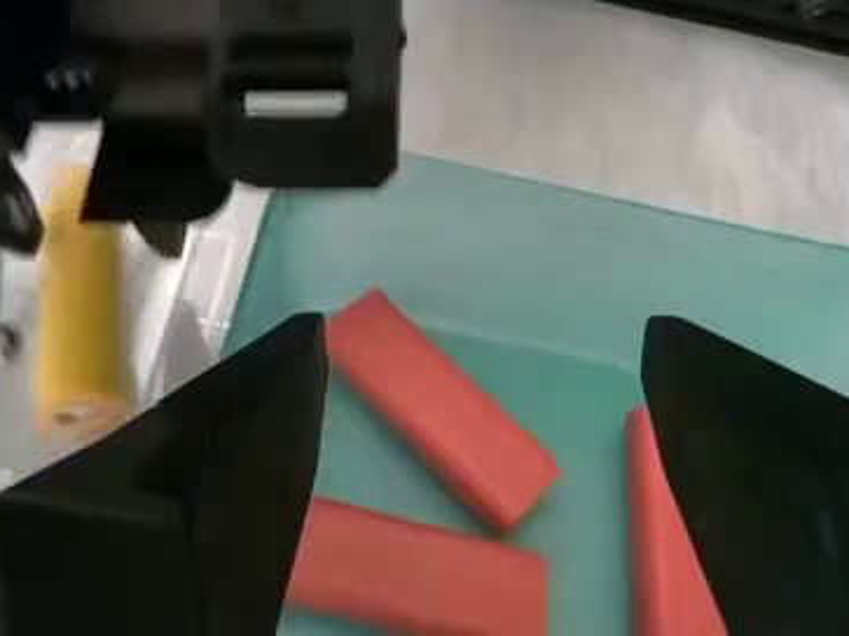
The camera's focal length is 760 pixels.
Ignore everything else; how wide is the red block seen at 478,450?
roughly 0.024 meters
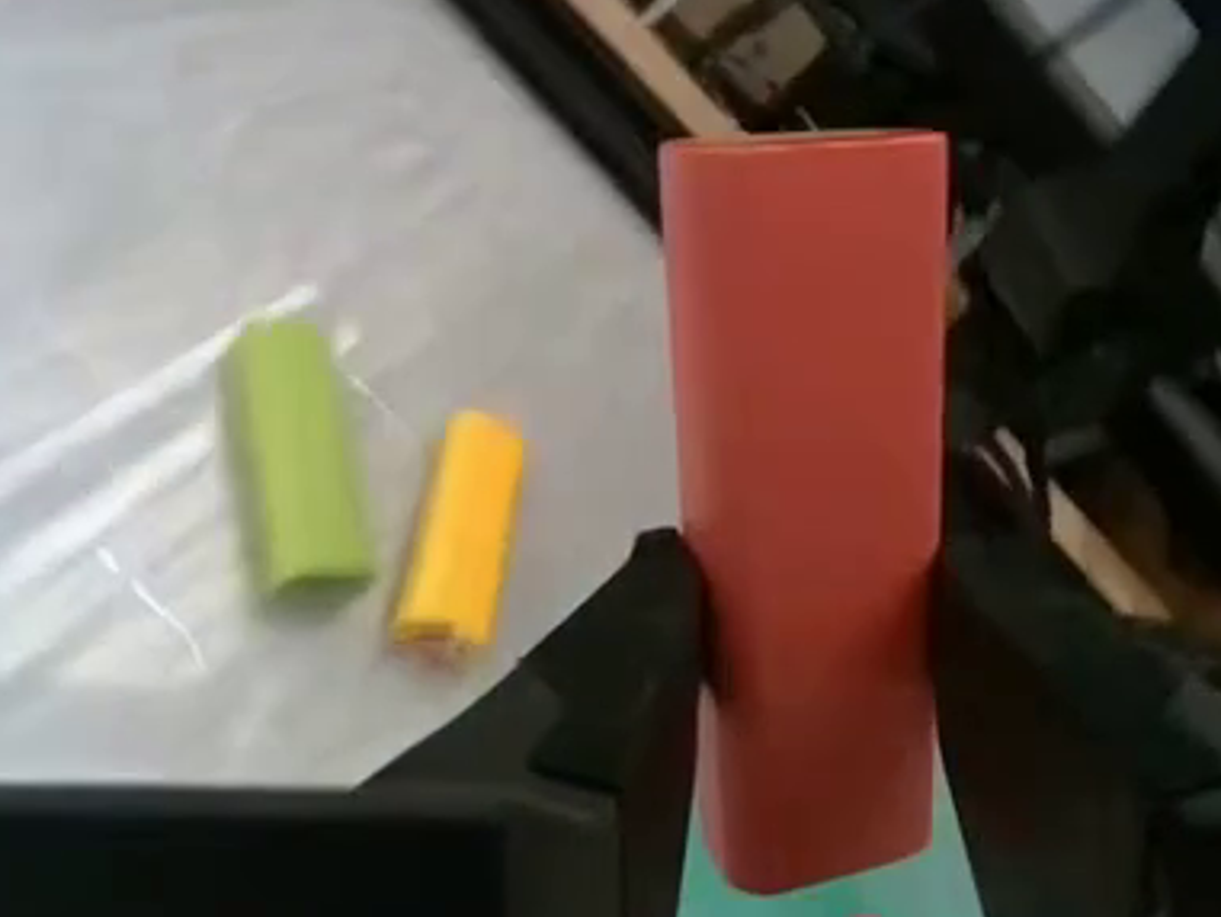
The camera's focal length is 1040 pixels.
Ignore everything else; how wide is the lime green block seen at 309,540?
roughly 0.029 meters
